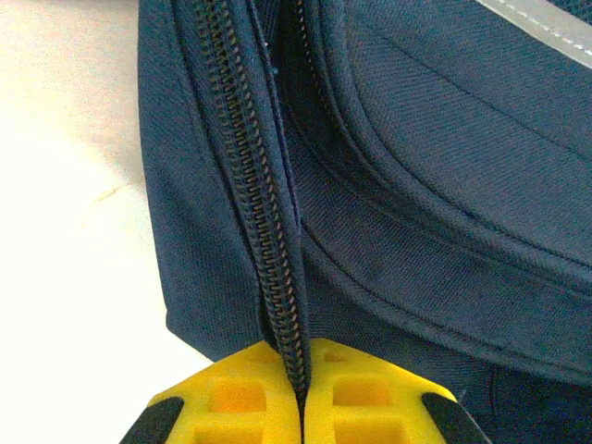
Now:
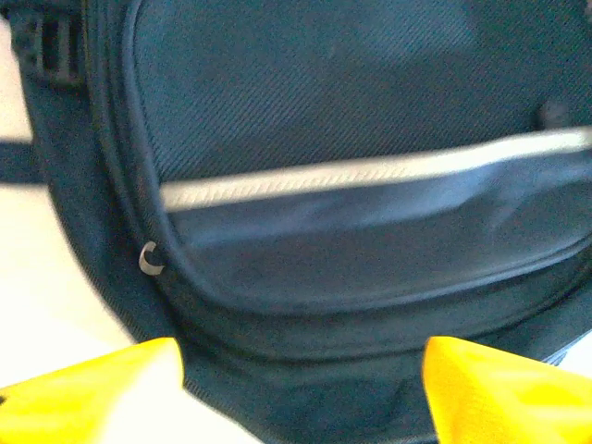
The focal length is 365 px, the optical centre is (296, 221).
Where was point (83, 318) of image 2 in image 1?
[53, 383]
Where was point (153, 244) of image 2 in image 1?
moved
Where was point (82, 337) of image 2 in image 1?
[45, 409]
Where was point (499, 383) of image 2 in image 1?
on the gripper
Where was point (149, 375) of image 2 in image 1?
on the gripper
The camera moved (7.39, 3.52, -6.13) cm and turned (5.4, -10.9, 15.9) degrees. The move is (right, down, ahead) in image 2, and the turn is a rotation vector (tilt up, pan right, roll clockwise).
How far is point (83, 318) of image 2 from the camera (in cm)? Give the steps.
Same point in image 1: (53, 383)
Lens distortion: small
Corrected for the turn = (53, 383) rotated by (-5.4, 10.9, -15.9) degrees = (186, 459)
Parallax in y = 459 - 318 = 141 px
Pixels from centre = 459 - 221 = 238 px
Depth = (focal length * move down - pixels from centre * move ahead) / parallax = (365 * 3.52 - 238 * (-6.13)) / 141 = (1284.8 - (-1458.94)) / 141 = 2743.74 / 141 = 19.5 cm
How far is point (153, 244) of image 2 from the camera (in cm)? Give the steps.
Same point in image 1: it moved, so can't triangulate
Depth ≈ 15.4 cm
